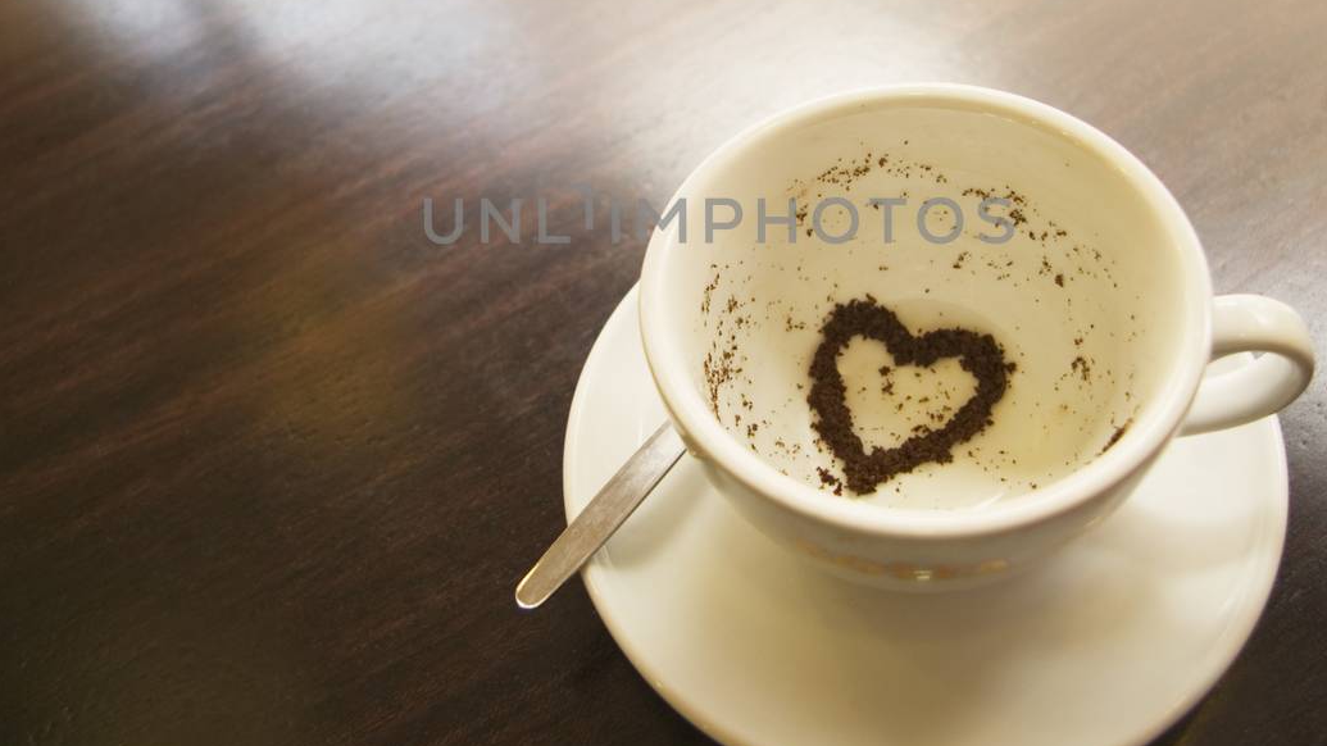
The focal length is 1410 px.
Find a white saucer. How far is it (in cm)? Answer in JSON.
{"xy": [928, 647], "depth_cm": 28.4}
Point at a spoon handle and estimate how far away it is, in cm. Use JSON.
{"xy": [601, 517], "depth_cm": 29.5}
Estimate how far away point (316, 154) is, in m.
0.415
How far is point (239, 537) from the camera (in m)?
0.325
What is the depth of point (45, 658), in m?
0.310
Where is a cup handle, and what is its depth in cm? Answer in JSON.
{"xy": [1258, 371], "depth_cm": 27.8}
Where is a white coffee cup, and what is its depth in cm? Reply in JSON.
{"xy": [996, 274], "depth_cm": 32.7}
